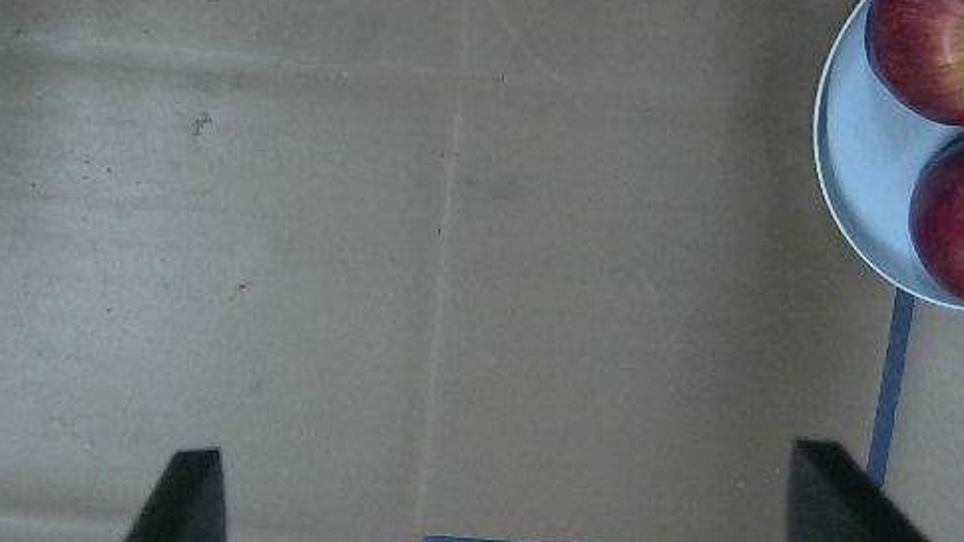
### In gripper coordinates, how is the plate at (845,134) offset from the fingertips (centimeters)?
18 cm right / 3 cm up / 28 cm forward

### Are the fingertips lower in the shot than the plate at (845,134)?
yes

